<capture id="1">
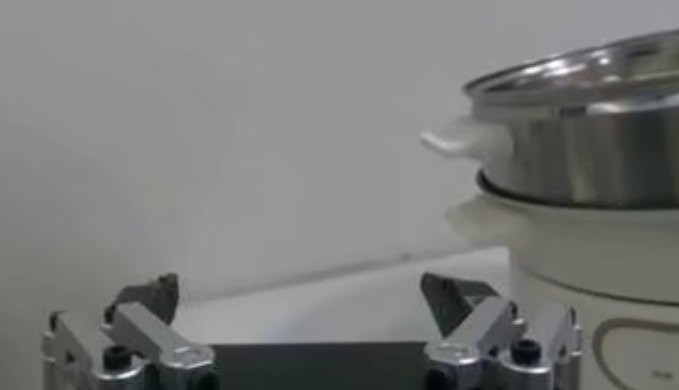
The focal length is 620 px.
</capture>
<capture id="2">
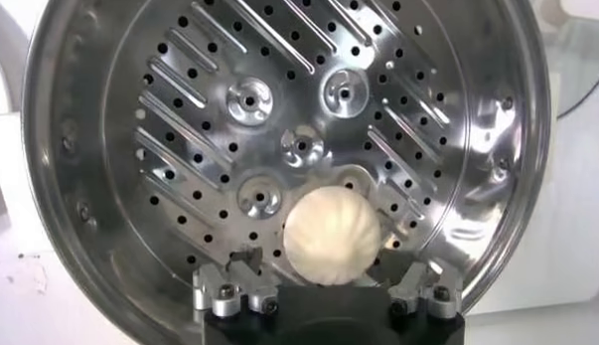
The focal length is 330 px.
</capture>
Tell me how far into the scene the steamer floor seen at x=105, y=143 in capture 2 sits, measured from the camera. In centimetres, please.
21.7

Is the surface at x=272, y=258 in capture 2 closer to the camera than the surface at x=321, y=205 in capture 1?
yes

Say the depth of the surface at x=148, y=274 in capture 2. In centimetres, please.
22.4

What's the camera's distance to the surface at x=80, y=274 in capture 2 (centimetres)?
17.5

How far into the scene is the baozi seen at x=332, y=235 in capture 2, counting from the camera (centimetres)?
23.3

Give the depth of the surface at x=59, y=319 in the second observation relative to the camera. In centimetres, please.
39.2

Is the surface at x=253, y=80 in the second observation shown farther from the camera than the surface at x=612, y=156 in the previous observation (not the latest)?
no

